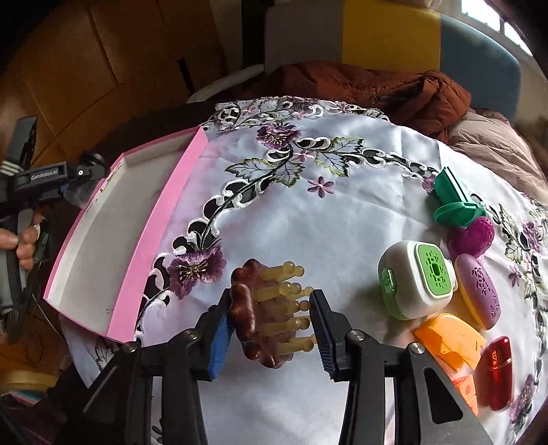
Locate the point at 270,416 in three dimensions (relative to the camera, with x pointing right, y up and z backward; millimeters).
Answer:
(-1, -118, -104)

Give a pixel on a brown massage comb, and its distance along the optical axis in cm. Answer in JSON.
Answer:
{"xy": [264, 315], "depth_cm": 10.2}

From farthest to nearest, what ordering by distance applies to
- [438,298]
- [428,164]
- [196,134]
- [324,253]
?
[196,134]
[428,164]
[324,253]
[438,298]

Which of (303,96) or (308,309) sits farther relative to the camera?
(303,96)

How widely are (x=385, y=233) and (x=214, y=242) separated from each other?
6.12 inches

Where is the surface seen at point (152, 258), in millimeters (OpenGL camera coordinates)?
(-116, -19, -180)

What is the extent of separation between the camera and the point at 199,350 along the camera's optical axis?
2.79 inches

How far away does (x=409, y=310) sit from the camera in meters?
0.098

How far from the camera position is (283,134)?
0.272m

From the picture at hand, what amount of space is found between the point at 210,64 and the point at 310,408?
154.1 cm

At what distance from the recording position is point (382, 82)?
41.1 cm

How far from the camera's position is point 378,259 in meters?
0.157

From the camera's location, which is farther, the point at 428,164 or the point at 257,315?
the point at 428,164

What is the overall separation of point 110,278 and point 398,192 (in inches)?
12.89

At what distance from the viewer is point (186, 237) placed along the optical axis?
0.643 ft

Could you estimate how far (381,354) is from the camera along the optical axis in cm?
6.2

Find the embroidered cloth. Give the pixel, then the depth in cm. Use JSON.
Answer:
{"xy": [308, 223], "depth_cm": 18.3}

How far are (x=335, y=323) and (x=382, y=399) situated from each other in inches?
1.71

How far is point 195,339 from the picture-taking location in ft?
0.241
